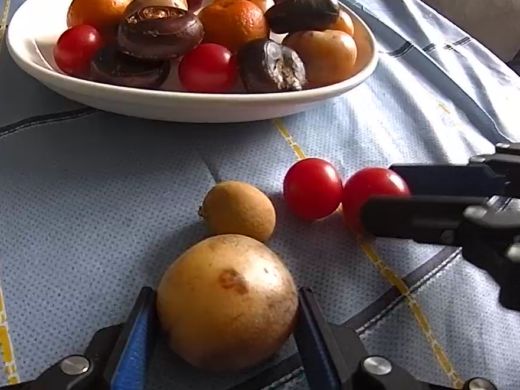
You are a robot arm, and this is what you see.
Moving the small tan fruit near (239, 212) over to the white bowl near (136, 102) requires a horizontal shift in the frame to the left.
The large tan round fruit near (228, 300) is the target; the vertical direction the white bowl near (136, 102) needs to travel in the image is down.
In image terms, the vertical direction the small tan fruit near (239, 212) must move to reach the large tan round fruit near (228, 300) is down.
For the white bowl near (136, 102) to get to the large tan round fruit near (228, 300), it must be dragged across the image to the right.
